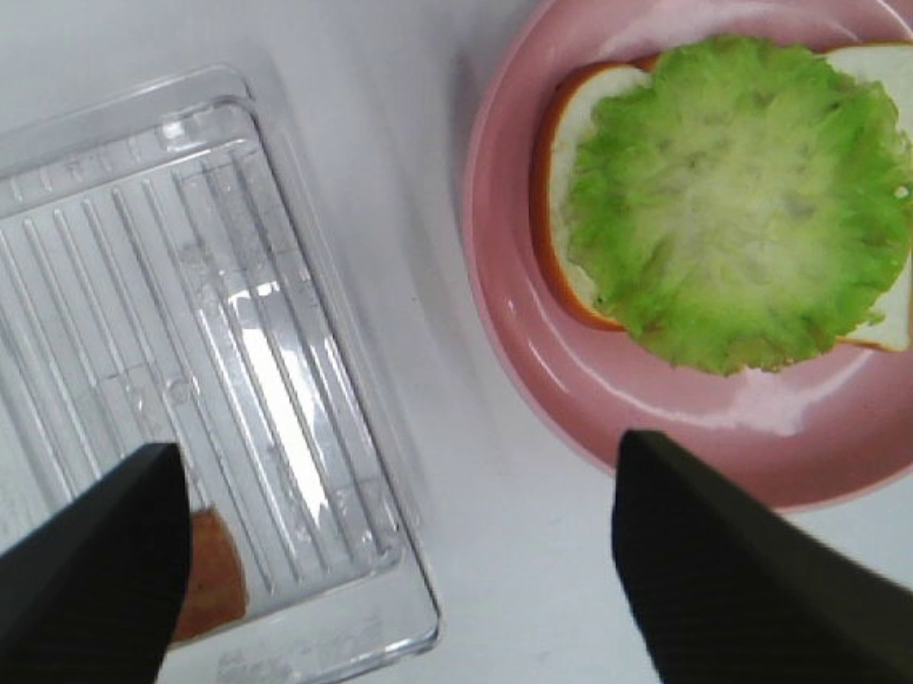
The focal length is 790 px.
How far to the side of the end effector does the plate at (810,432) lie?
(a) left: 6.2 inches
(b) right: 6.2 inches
b
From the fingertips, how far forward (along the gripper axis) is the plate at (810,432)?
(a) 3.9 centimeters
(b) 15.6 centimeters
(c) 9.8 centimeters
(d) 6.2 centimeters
b
